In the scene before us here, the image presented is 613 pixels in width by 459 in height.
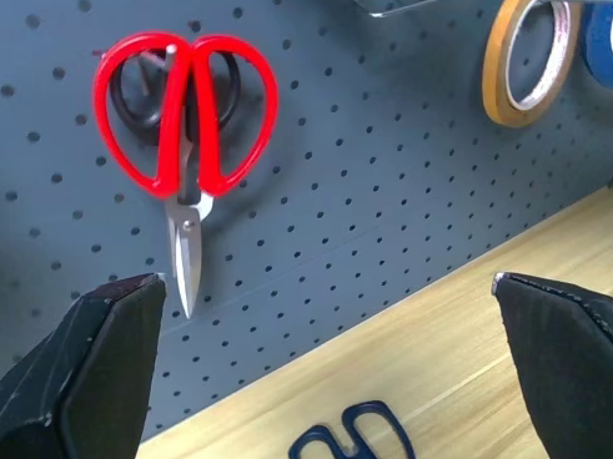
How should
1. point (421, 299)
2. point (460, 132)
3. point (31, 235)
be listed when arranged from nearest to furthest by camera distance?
point (31, 235) < point (460, 132) < point (421, 299)

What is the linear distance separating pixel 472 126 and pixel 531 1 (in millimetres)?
86

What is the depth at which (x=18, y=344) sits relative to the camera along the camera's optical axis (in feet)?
0.935

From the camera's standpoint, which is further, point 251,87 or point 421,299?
point 421,299

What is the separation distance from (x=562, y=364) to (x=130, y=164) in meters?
0.210

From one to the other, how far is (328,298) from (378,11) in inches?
8.16

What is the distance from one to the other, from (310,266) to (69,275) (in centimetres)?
16.2

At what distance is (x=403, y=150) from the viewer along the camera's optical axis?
13.68 inches

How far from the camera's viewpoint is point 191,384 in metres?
0.368

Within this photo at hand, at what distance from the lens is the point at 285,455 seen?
1.145ft

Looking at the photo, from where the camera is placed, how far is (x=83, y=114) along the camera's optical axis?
0.239 m

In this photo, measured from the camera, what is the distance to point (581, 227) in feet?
1.542

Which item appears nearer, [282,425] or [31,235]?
[31,235]

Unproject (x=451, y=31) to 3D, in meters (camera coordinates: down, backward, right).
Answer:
(-0.124, -0.316, 0.090)

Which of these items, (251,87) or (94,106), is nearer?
(94,106)

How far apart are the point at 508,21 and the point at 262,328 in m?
0.268

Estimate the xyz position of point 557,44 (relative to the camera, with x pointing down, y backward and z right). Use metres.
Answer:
(-0.132, -0.361, 0.179)

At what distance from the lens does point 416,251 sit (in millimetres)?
408

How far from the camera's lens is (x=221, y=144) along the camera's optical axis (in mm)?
275

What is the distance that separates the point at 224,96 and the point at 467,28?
0.557 ft

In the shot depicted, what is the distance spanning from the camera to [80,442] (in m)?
0.063

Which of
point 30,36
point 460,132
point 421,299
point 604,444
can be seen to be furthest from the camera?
point 421,299

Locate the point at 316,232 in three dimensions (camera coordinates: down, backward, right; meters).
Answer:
(0.003, -0.347, 0.006)
